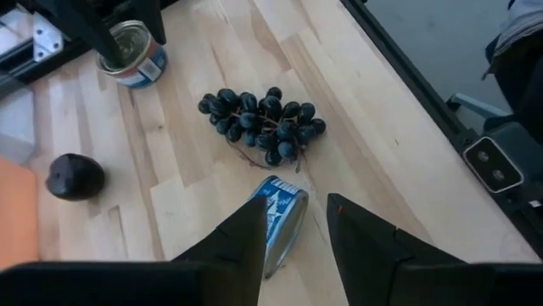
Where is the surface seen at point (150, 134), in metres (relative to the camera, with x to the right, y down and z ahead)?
(-0.162, -0.027, 0.360)

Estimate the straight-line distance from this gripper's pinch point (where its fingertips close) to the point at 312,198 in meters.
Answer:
0.177

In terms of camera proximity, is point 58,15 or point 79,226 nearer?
point 58,15

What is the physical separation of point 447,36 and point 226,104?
4.270 ft

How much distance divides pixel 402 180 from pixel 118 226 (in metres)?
0.323

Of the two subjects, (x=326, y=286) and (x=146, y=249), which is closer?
(x=326, y=286)

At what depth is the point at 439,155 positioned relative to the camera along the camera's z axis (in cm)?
26.6

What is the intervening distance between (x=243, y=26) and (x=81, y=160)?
0.885 feet

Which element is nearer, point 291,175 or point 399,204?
point 399,204

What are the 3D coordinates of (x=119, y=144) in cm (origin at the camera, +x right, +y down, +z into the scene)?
(-20.8, -1.5, 36.8)

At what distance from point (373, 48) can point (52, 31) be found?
0.504 m

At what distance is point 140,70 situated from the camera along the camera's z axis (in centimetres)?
36.3

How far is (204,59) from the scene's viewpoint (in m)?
0.381

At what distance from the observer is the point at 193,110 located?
356mm

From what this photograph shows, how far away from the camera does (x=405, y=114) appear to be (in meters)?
0.287

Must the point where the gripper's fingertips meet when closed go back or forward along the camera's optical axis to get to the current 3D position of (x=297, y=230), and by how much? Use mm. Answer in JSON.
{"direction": "forward", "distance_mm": 161}

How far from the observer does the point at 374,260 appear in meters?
0.068

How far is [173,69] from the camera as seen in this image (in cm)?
38.9

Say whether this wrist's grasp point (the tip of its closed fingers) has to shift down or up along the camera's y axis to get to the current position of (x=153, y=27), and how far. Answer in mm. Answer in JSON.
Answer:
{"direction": "up", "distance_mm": 96}

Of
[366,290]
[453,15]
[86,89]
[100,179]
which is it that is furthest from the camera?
[453,15]

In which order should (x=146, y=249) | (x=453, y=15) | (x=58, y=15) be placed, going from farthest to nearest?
(x=453, y=15)
(x=146, y=249)
(x=58, y=15)

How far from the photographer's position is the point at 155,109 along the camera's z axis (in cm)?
37.2

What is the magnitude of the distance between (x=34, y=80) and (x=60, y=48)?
0.080 metres

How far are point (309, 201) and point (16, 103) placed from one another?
18.17 inches

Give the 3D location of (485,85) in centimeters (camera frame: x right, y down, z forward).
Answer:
(85.3, -28.1, 109.4)

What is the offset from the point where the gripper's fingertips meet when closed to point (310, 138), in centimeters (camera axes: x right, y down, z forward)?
(2.7, -3.5, 16.5)

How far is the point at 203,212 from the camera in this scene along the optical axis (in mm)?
306
